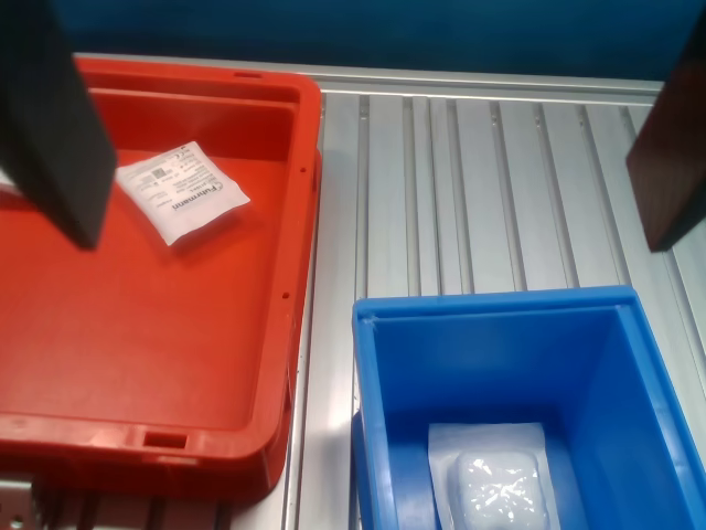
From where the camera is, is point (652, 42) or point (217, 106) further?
point (652, 42)

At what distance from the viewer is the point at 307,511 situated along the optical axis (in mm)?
405

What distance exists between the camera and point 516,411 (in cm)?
44.0

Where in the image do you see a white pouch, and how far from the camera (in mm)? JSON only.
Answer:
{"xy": [498, 487], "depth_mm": 385}

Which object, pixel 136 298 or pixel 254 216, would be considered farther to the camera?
pixel 254 216

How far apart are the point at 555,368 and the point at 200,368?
0.752 feet

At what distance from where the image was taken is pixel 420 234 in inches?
20.95

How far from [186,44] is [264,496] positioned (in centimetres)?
47.4

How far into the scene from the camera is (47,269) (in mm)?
493

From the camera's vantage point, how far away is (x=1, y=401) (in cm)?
43.4

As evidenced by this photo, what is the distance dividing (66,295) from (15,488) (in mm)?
154

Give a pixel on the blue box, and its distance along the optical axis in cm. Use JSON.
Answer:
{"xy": [617, 377], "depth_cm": 35.9}

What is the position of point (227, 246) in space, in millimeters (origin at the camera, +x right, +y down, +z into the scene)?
(-96, -9, 513)

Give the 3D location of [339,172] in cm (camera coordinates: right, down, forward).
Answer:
(-1.2, -7.2, 56.7)

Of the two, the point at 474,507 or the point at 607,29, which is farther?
the point at 607,29

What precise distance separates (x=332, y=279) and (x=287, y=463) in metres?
0.14

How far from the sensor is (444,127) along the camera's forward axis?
1.981 feet

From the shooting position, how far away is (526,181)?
57.0 centimetres

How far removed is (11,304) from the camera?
0.47 meters
